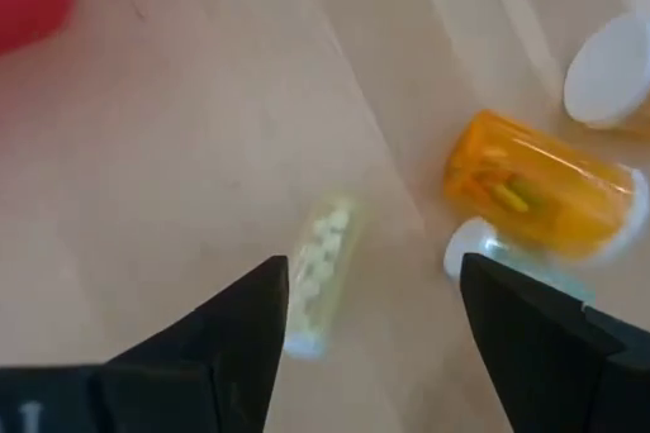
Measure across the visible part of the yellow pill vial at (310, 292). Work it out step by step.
Actual size ≈ 6.9 cm
Edge pixels: (292, 356), (340, 194)
Apparent size = √((340 - 292)² + (356 - 194)²) = 169 px
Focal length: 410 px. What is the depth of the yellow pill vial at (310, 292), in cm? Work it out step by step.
Distance from the camera = focal length · actual size / apparent size = 410 · 6.9 / 169 = 16.7 cm
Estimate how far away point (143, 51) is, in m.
0.166
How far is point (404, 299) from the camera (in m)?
0.178
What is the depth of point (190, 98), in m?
0.168
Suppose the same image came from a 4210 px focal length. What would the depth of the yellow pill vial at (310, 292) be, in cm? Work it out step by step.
Distance from the camera = focal length · actual size / apparent size = 4210 · 6.9 / 169 = 171.9 cm
